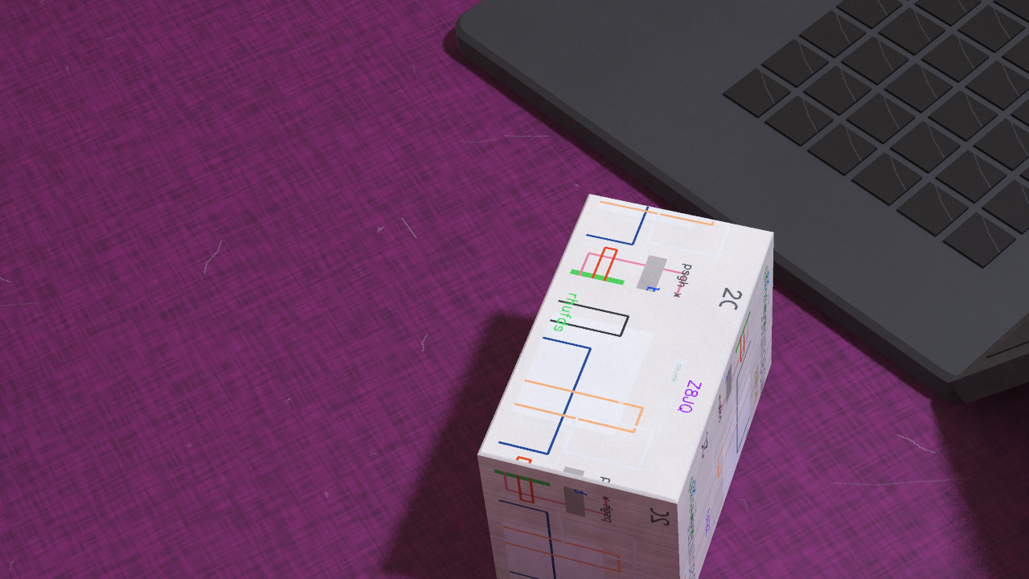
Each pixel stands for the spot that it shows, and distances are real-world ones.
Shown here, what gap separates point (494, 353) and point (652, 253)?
8.4cm

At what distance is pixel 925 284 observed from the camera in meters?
0.679

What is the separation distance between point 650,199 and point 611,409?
148 mm

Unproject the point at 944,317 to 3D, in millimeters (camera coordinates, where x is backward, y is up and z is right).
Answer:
(-670, -9, 132)

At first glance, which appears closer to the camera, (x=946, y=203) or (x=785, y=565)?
(x=785, y=565)

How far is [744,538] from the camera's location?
64.0 cm

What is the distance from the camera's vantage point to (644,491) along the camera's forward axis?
1.889ft

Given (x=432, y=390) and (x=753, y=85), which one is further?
(x=753, y=85)

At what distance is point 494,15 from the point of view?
2.526ft

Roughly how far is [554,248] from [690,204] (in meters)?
0.047

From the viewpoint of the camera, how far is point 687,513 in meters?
0.592

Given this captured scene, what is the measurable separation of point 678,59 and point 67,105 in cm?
21.6

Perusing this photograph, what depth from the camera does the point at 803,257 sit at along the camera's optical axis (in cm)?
69.0

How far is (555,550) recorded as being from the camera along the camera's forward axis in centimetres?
61.3

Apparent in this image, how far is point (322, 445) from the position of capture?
0.673 metres

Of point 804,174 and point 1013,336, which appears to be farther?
point 804,174

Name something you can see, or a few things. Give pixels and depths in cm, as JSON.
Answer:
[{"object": "box", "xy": [630, 397], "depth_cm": 59.6}]

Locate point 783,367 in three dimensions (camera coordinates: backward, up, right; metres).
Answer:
(-0.678, -0.024, 0.083)
